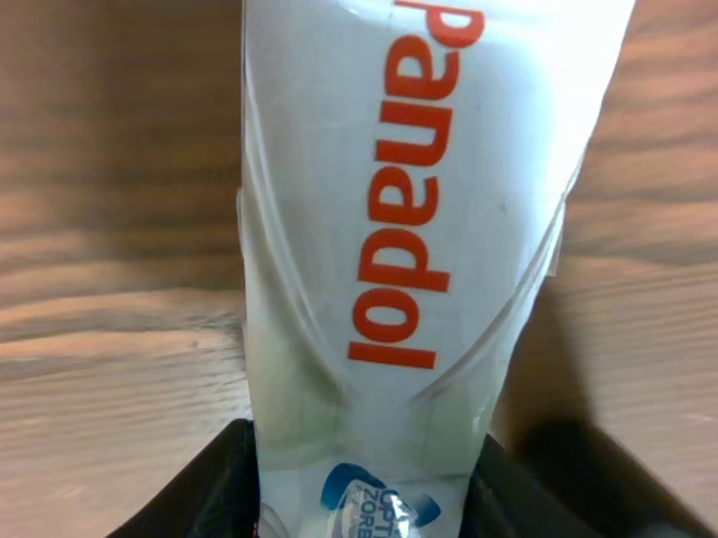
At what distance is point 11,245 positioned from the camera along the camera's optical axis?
0.438 feet

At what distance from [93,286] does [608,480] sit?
153mm

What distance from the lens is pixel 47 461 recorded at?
14.8 centimetres

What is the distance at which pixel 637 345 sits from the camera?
0.16 metres

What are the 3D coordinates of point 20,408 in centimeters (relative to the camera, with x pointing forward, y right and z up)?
(14.3, -10.4, -4.3)

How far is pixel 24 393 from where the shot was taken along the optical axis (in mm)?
142

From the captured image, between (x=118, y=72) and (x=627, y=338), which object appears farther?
(x=627, y=338)

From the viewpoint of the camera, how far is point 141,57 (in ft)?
0.42

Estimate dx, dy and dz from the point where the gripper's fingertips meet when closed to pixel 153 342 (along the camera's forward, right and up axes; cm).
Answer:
(4.8, -5.7, 1.2)

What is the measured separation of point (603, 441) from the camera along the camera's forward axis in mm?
151

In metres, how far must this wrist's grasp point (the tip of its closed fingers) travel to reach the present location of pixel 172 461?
0.08

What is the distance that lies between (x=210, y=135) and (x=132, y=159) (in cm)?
2.3

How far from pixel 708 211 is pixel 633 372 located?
5.6 cm

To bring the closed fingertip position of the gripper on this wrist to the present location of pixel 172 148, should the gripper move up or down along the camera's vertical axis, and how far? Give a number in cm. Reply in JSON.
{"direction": "up", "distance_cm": 6.7}

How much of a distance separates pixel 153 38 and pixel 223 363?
9.4cm

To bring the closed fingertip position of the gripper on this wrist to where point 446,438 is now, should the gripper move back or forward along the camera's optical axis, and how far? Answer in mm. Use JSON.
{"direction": "back", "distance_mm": 24}

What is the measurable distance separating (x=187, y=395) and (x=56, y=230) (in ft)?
0.20

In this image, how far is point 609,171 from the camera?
5.79 inches

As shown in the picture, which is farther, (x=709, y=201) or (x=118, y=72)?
(x=709, y=201)

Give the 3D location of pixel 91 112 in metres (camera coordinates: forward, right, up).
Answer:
(0.129, -0.073, 0.043)

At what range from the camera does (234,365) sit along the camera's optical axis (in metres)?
0.15

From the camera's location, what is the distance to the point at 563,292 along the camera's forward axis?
15.3 cm

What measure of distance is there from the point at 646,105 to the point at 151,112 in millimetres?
141

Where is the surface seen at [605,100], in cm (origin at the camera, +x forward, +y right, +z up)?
(14.2, 7.1, 4.9)
